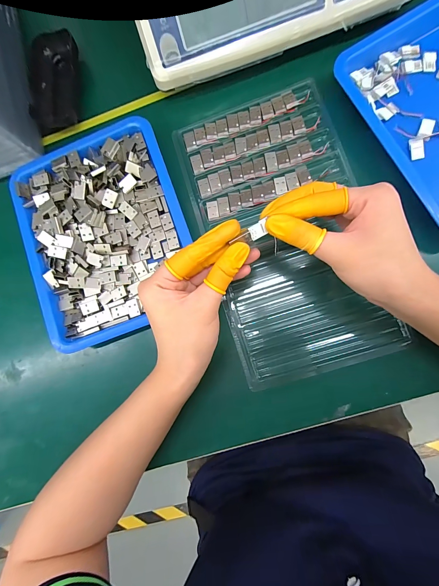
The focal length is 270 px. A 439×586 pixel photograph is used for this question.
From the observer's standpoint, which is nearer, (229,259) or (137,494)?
(229,259)

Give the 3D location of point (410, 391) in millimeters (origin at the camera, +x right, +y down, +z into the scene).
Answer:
(183, 94, 260)

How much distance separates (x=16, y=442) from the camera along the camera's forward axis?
0.307 meters

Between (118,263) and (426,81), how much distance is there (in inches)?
14.35

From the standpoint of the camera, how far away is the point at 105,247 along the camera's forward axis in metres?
0.287

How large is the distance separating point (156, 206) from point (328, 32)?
0.807ft

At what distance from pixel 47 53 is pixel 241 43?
0.238 m

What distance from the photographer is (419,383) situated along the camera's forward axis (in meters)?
0.259

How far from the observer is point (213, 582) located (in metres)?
0.218

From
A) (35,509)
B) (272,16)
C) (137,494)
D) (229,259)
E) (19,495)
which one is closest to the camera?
(229,259)

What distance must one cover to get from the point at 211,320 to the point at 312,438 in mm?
306

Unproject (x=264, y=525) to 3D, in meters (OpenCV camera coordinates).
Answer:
(0.046, 0.237, 0.277)

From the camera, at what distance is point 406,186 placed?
0.254m

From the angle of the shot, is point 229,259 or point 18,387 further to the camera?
point 18,387

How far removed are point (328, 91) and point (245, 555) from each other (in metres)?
0.462

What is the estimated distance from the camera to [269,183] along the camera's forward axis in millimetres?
285

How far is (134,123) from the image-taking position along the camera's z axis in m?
0.293

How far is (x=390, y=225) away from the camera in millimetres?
182

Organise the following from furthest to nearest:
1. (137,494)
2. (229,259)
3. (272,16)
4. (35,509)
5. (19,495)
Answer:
(137,494) → (19,495) → (272,16) → (35,509) → (229,259)

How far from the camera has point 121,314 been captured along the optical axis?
0.284 m

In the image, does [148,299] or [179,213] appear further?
[179,213]

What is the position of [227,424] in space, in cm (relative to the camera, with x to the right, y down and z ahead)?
(0.8, 13.1, 27.0)

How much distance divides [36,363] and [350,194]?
356 millimetres
